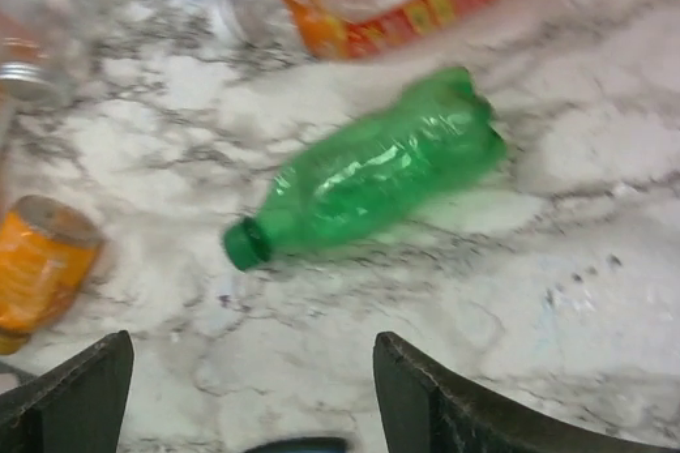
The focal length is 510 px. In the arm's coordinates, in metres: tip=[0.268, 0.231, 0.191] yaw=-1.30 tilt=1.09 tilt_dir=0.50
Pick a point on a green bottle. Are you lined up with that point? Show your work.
Green bottle: pixel (430, 145)
Going straight down, the gripper lands at: (374, 357)
Offset right in the image ≈ 0.044 m
Offset up in the image ≈ 0.100 m
Image right, in the arm's axes = (cos(yaw), sin(yaw)) = (cos(-1.30), sin(-1.30)) = (0.267, -0.964)
Image up, in the arm's axes = (-sin(yaw), cos(yaw)) = (0.964, 0.267)
Move = offset right × image right + offset up × image up = 0.044 × (0.267, -0.964) + 0.100 × (0.964, 0.267) = (0.108, -0.016) m
Goal = tip + move = (0.268, 0.231) + (0.108, -0.016) = (0.376, 0.215) m
Distance to move = √(0.108² + (-0.016)²) = 0.109 m
Lined up (within 0.02 m)? 0.109 ≥ 0.02, so no
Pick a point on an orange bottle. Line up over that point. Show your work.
Orange bottle: pixel (45, 249)
Going straight down, the gripper lands at: (374, 357)
Offset right in the image ≈ -0.205 m
Offset up in the image ≈ 0.073 m
Image right, in the arm's axes = (cos(yaw), sin(yaw)) = (cos(-1.30), sin(-1.30)) = (0.267, -0.964)
Image up, in the arm's axes = (-sin(yaw), cos(yaw)) = (0.964, 0.267)
Move = offset right × image right + offset up × image up = -0.205 × (0.267, -0.964) + 0.073 × (0.964, 0.267) = (0.016, 0.217) m
Goal = tip + move = (0.268, 0.231) + (0.016, 0.217) = (0.284, 0.448) m
Distance to move = √(0.016² + 0.217²) = 0.218 m
Lined up to begin with (within 0.02 m)? 0.218 ≥ 0.02, so no
